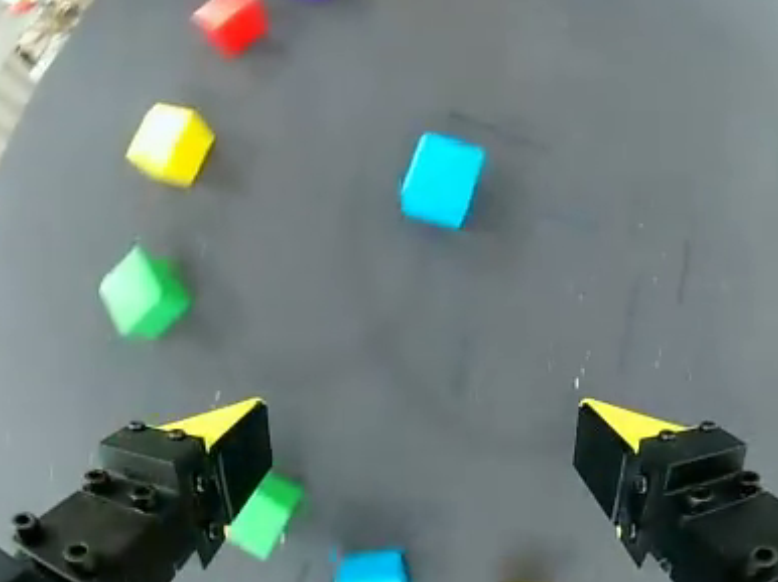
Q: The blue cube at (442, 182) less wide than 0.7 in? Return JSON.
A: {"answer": false}
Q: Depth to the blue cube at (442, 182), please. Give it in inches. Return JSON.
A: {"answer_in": 7.3}
